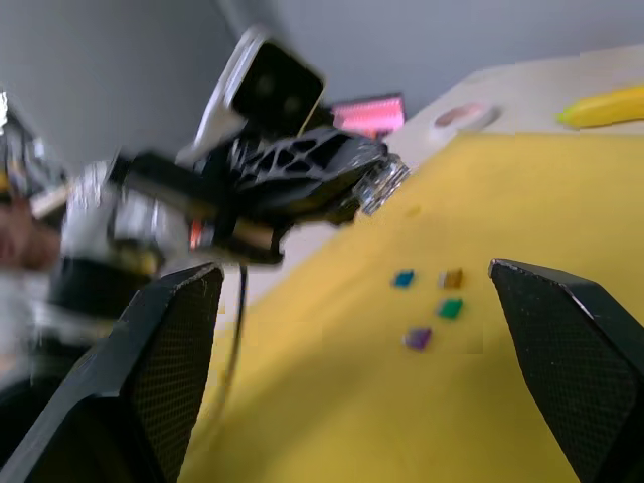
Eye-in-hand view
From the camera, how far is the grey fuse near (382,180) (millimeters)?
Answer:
about 117 millimeters
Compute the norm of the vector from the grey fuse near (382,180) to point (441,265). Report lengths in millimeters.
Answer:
about 242 millimeters
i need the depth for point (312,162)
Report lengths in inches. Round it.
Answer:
about 6 inches
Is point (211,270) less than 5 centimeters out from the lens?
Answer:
no
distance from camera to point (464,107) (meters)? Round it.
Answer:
about 0.66 meters
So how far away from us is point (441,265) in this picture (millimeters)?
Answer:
about 341 millimeters
